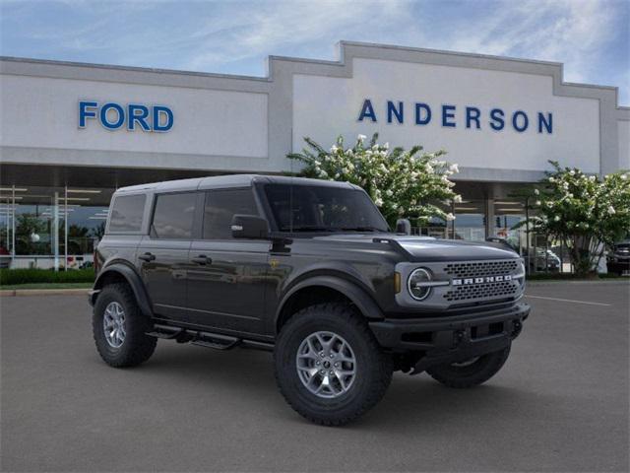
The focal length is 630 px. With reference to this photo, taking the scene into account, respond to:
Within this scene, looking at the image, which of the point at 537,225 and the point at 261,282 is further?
the point at 537,225

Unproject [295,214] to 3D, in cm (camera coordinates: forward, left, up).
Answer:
(609, 19, 21)

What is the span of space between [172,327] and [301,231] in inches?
73.8

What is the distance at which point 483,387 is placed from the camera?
631 centimetres

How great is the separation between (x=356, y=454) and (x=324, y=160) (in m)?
17.0

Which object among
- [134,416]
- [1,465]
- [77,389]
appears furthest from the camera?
[77,389]

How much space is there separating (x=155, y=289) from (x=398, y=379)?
110 inches

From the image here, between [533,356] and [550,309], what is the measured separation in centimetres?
601

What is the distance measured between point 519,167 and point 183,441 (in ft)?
74.4

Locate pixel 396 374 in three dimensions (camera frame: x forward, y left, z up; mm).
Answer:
(6918, -893, -1521)

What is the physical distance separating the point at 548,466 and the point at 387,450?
1.06 metres

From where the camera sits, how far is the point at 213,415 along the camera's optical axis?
527 centimetres

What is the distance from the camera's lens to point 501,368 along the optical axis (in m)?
6.73

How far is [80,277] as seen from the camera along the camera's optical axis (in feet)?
64.2

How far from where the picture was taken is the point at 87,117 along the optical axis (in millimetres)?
19641

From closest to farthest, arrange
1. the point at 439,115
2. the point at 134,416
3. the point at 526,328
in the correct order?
the point at 134,416
the point at 526,328
the point at 439,115

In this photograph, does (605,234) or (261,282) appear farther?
(605,234)

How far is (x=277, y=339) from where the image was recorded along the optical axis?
536 cm

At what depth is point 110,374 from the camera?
22.5 ft

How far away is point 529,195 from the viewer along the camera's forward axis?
2427 cm

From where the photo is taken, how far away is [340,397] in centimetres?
495

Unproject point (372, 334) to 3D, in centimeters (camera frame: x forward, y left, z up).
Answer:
(493, -45, -77)

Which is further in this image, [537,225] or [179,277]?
[537,225]
